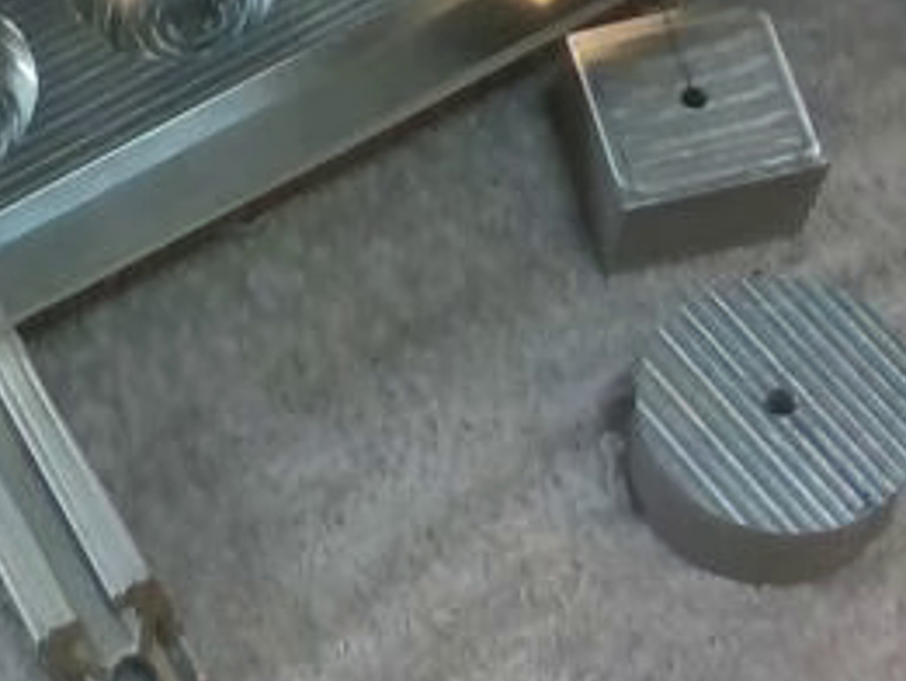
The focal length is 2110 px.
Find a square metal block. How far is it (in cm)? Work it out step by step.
Pixel: (692, 133)
Edges: (572, 156), (807, 109)
Size in pixels = sqrt((807 - 572)^2 + (156 - 109)^2) = 240 px
True size ≈ 4.4 cm
Depth = focal length * true size / size in pixels = 2110 * 4.4 / 240 = 38.7 cm
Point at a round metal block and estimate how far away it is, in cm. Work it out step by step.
Pixel: (782, 422)
Edges: (779, 279), (779, 581)
Size in pixels = 581 - 279 = 302 px
True size ≈ 5.4 cm
Depth = focal length * true size / size in pixels = 2110 * 5.4 / 302 = 37.7 cm
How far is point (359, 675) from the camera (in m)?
0.389
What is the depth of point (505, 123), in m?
0.434
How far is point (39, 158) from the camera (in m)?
0.379
